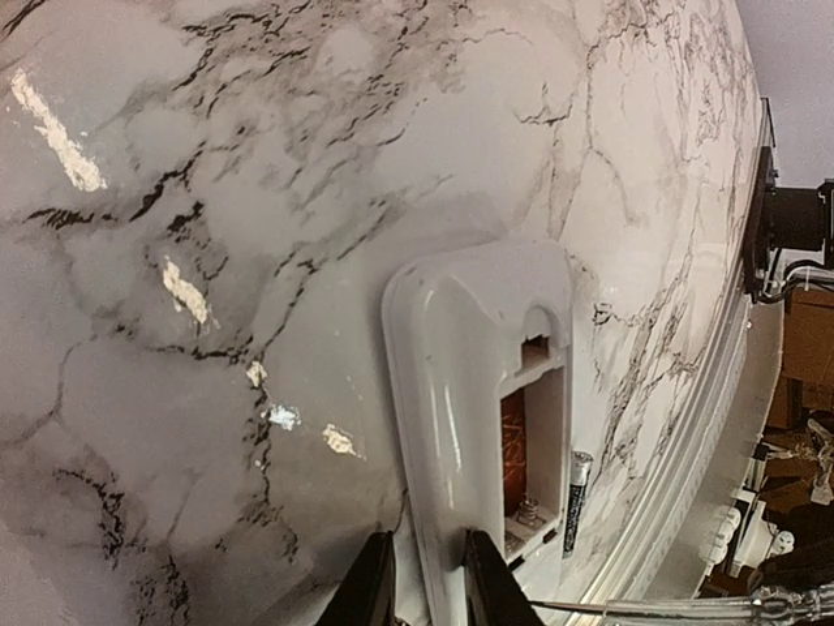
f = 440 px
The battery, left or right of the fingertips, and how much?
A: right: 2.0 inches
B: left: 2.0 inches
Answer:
A
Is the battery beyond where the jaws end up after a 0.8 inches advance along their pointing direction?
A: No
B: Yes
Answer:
B
